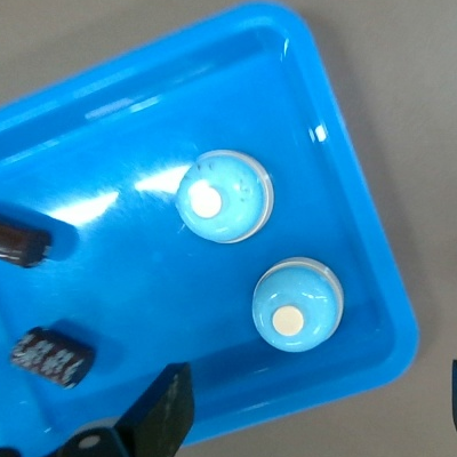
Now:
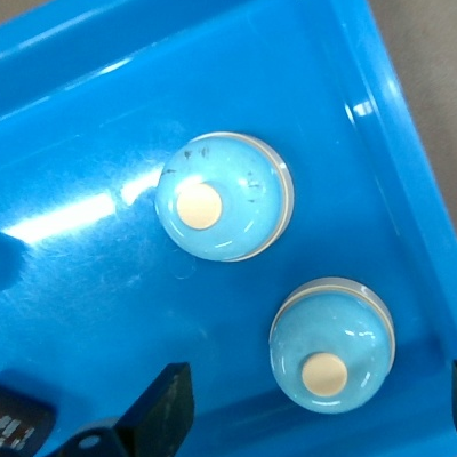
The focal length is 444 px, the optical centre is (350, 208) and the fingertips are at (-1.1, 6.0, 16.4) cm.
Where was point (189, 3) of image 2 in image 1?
[200, 63]
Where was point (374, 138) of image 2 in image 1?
[328, 160]
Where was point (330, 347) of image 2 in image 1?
[293, 303]
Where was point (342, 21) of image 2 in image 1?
[306, 79]
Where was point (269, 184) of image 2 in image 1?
[254, 189]
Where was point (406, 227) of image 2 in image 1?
[349, 222]
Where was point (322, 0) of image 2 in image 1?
[293, 64]
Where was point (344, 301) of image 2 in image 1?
[304, 272]
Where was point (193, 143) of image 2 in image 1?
[203, 159]
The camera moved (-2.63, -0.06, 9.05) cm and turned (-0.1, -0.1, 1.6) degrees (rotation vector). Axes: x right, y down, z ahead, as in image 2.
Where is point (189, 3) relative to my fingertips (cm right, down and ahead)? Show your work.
Match in image 1: (200, 63)
Lens distortion: small
Without the rotation = (200, 63) rotated by (0.1, 0.1, -1.6) degrees = (197, 66)
Shift in y = 66 − 3 = 63 px
Pixels from centre = 66 − 208 = -142 px
Depth = (focal length × move down − pixels from centre × move ahead) ÷ shift = (444 × (-0.06) − (-142) × 9.05) ÷ 63 = (-26.64 − (-1285.1)) ÷ 63 = 1258.46 ÷ 63 = 20.0 cm
Right of the camera ≈ -7.4 cm
Down from the camera ≈ -9.3 cm
From the fingertips = (right, down, depth) − fingertips = (-7.4, -9.3, 20.0) − (-1.1, 6.0, 16.4) = (-6.3, -15.3, 3.6) cm
Would closing now pinch that exact spot? no
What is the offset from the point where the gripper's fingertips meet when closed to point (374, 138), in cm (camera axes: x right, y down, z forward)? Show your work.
Match in image 1: (328, 160)
Lens distortion: small
Without the rotation = (328, 160) rotated by (0.1, 0.1, -1.6) degrees = (327, 160)
Shift in x = 327 − 374 = -47 px
Pixels from centre = 327 − 350 = -23 px
Depth = (focal length × move right − pixels from centre × move ahead) ÷ shift = (444 × (-2.63) − (-23) × 9.05) ÷ (-47) = (-1167.72 − (-208.15)) ÷ (-47) = -959.57 ÷ (-47) = 20.4 cm
Right of the camera = (x − centre x) × depth ÷ focal length = (374 − 350) × 20.4 ÷ 444 = 1.1 cm
Down from the camera = (y − centre y) × depth ÷ focal length = (138 − 208) × 20.4 ÷ 444 = -3.2 cm
From the fingertips = (right, down, depth) − fingertips = (1.1, -3.2, 20.4) − (-1.1, 6.0, 16.4) = (2.2, -9.2, 4.0) cm
Would closing now pinch that exact spot? no
